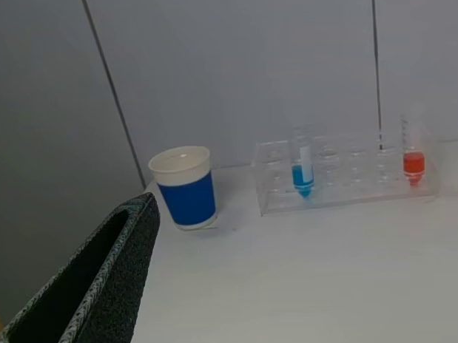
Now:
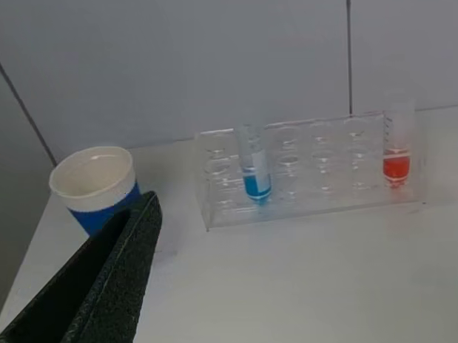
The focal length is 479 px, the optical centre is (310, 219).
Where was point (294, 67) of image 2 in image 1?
[335, 102]
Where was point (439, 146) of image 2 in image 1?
[452, 159]
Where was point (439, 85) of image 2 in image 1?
[454, 119]
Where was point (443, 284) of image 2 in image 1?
[449, 240]
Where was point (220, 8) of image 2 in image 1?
[282, 54]
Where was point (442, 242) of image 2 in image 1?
[451, 215]
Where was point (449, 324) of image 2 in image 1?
[452, 262]
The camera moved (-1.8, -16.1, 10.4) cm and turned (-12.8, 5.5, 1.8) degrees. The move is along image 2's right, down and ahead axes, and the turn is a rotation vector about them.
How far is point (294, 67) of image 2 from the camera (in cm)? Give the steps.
In image 1: (335, 102)
Lens distortion: small
Corrected for the turn = (335, 102) rotated by (12.8, -5.5, -1.8) degrees = (283, -20)
Parallax in y = -20 − 67 = -87 px
Pixels from centre = -20 − 219 = -239 px
Depth = (focal length × move down − pixels from centre × move ahead) ÷ parallax = (479 × (-16.1) − (-239) × 10.4) ÷ (-87) = (-7711.9 − (-2485.6)) ÷ (-87) = -5226.3 ÷ (-87) = 60.1 cm
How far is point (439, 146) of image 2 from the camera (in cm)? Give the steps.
In image 1: (452, 159)
Lens distortion: small
Corrected for the turn = (452, 159) rotated by (12.8, -5.5, -1.8) degrees = (406, 44)
Parallax in y = 44 − 146 = -102 px
Pixels from centre = 44 − 219 = -175 px
Depth = (focal length × move down − pixels from centre × move ahead) ÷ parallax = (479 × (-16.1) − (-175) × 10.4) ÷ (-102) = (-7711.9 − (-1820)) ÷ (-102) = -5891.9 ÷ (-102) = 57.8 cm
